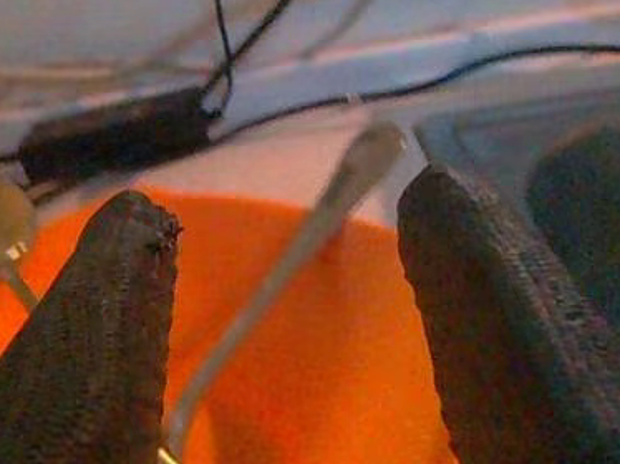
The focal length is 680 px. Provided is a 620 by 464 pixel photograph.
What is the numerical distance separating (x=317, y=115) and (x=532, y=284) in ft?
1.37

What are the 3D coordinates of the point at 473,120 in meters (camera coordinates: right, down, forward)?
(0.103, -0.071, 0.437)

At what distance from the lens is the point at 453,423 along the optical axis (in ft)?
0.28

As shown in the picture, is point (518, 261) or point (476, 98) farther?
point (476, 98)

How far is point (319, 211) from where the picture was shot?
21.8 cm

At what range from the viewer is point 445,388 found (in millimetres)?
89

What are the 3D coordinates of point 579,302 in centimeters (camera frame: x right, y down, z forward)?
(2.7, 0.7, 7.2)

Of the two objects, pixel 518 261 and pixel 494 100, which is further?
pixel 494 100

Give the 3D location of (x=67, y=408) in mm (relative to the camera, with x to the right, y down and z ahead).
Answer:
(-22, 16, 61)

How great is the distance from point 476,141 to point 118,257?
362 millimetres

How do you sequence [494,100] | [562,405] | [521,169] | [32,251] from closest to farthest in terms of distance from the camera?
1. [562,405]
2. [32,251]
3. [521,169]
4. [494,100]

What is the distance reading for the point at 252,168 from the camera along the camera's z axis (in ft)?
1.42

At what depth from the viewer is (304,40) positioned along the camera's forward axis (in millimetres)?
484

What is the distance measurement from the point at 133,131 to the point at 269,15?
123 mm

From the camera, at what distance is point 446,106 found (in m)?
0.46

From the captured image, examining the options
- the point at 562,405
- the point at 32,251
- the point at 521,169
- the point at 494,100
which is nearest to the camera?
the point at 562,405

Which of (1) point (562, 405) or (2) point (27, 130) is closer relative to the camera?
(1) point (562, 405)

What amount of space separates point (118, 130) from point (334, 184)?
0.907 feet

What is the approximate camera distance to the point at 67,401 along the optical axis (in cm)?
6.2

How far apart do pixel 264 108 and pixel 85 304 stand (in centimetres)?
43.3

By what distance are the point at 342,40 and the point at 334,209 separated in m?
0.30

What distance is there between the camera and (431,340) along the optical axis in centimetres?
9.5

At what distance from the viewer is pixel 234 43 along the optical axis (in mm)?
466
